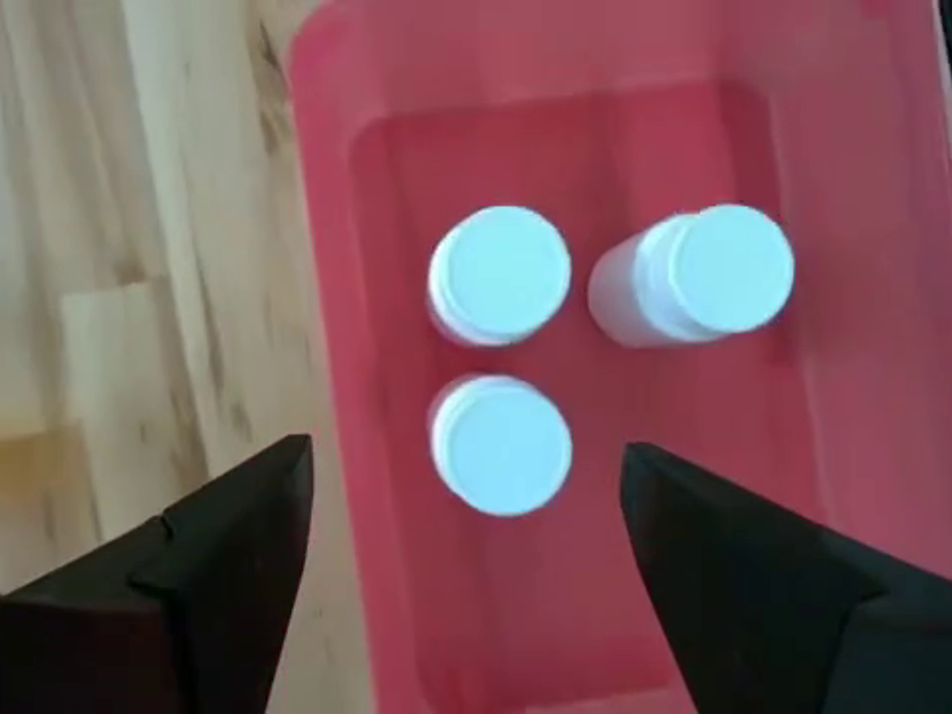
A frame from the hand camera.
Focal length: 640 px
1. Lateral shift needed to align the end effector with the tray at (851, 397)? In metres, please. Use a full sentence.
The side offset from the fingertips to the tray works out to 0.148 metres right.
2. How far am I from the bottles, measured at the fingertips? In metres, please. Use a full sentence.
The gap between the jaw tips and the bottles is about 0.079 metres.
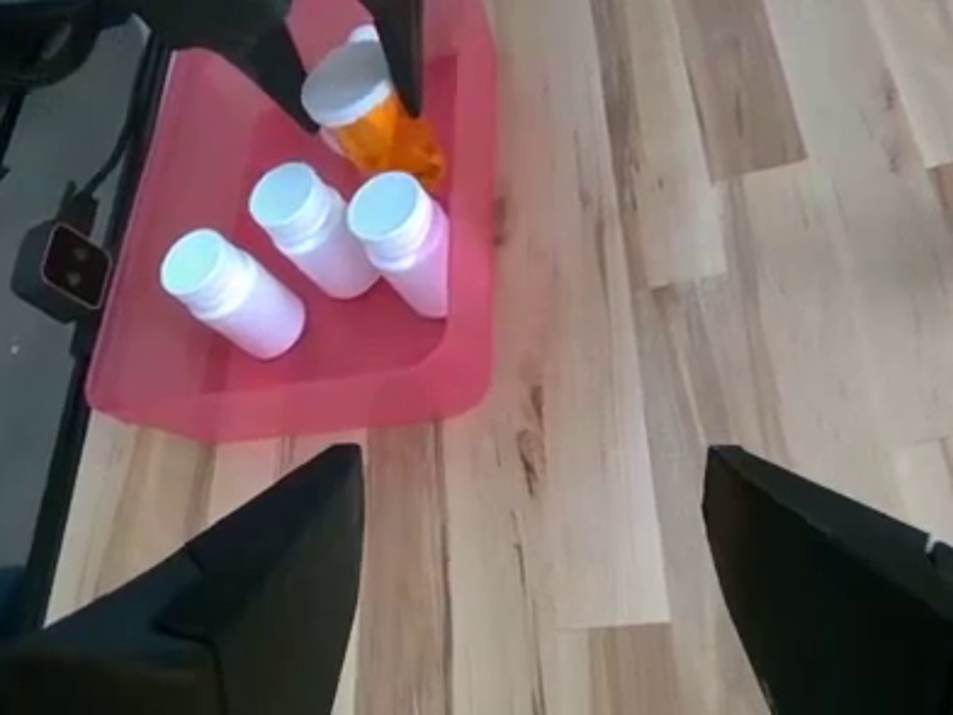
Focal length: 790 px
3. Lateral shift needed to align the end effector with the amber bottle at (378, 132)? In metres, please. Use a full sentence.
The side offset from the fingertips to the amber bottle at (378, 132) works out to 0.052 metres left.
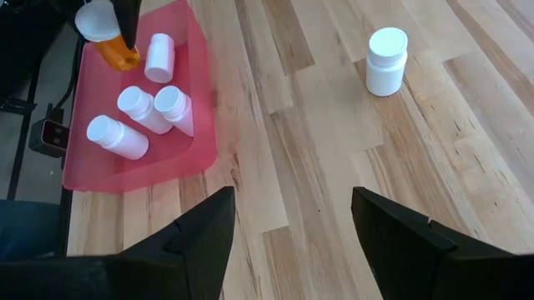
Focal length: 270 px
4. Lateral shift needed to align the end effector with the white cap at (108, 37)? In metres, please. Use a full sentence.
The side offset from the fingertips to the white cap at (108, 37) works out to 0.178 metres left.
